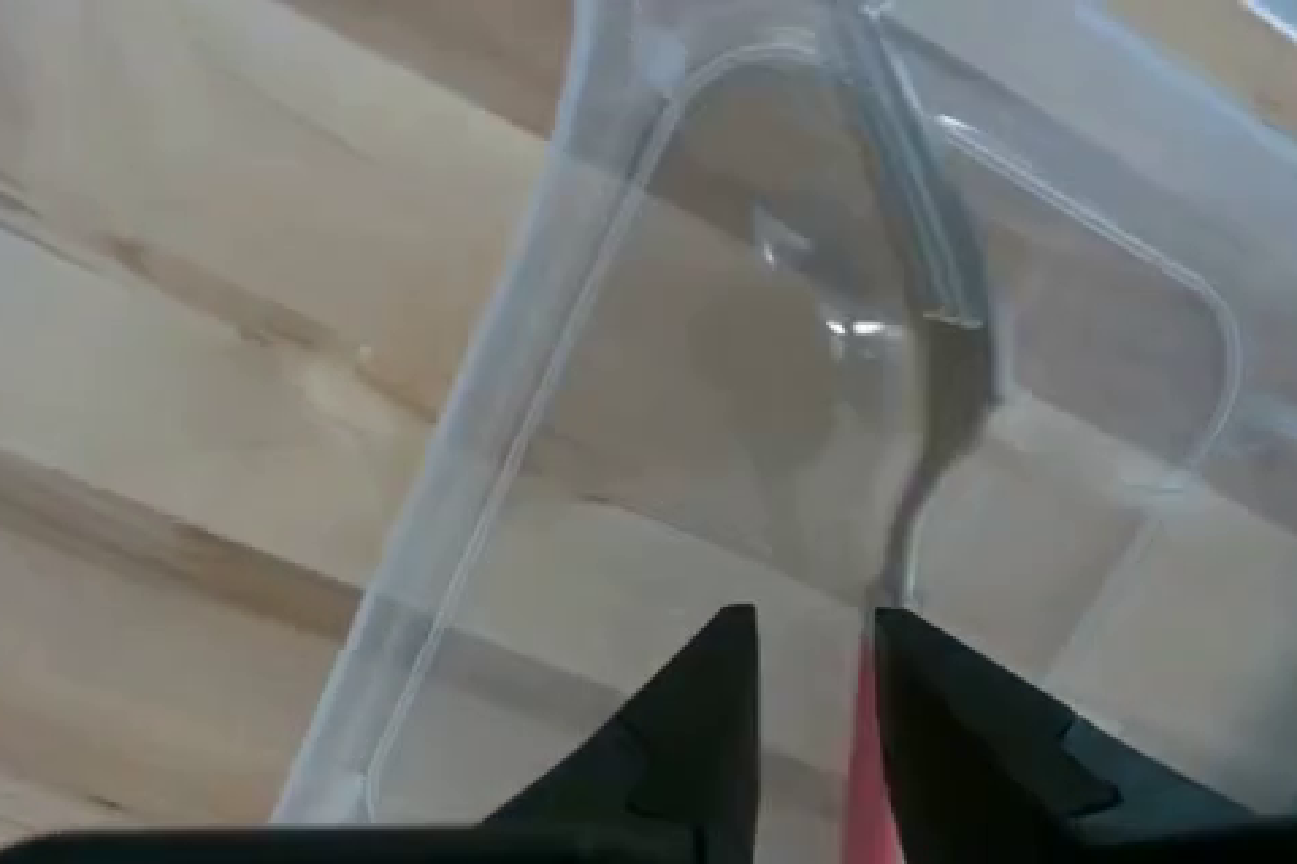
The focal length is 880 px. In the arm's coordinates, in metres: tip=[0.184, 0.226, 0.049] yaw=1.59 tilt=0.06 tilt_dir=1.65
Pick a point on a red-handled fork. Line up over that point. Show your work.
Red-handled fork: pixel (905, 515)
Going straight down, the gripper lands at: (781, 475)
Gap right in the picture ~ 0.025 m
Gap up in the picture ~ -0.009 m
Picture right, in the arm's axes = (cos(yaw), sin(yaw)) = (cos(1.59), sin(1.59)) = (-0.019, 1.000)
Picture up, in the arm's axes = (-sin(yaw), cos(yaw)) = (-1.000, -0.019)
Move = gap right * picture right + gap up * picture up = 0.025 * (-0.019, 1.000) + (-0.009) * (-1.000, -0.019) = (0.009, 0.025) m
New position = tip + move = (0.184, 0.226) + (0.009, 0.025) = (0.193, 0.251) m
Length of the move = sqrt(0.009**2 + 0.025**2) = 0.027 m
Lined up before the move (within 0.02 m)? 0.027 >= 0.02, so no
